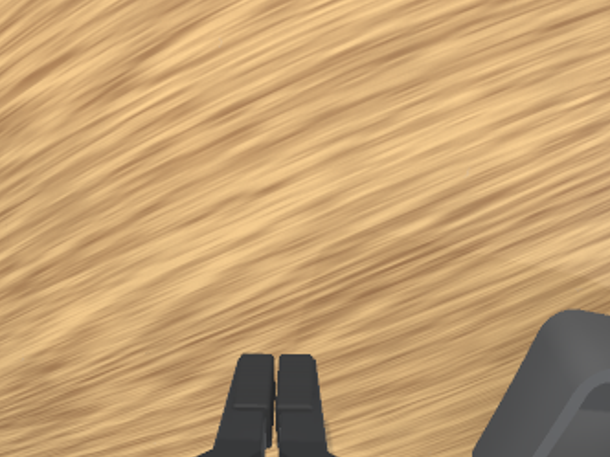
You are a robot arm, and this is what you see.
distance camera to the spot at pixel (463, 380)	22.3 cm
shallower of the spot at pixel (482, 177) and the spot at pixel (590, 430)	the spot at pixel (482, 177)
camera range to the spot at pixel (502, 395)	22.7 cm
